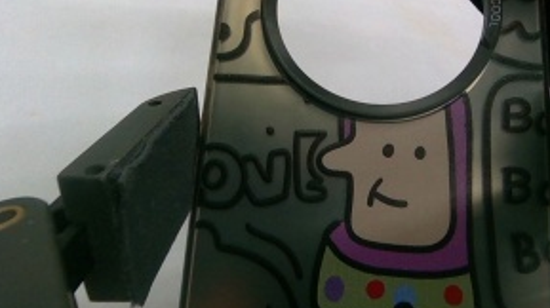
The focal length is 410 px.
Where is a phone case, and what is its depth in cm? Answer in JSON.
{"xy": [375, 221], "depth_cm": 8.7}
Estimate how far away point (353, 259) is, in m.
0.086
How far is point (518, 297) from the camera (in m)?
0.083
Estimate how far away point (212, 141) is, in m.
0.092
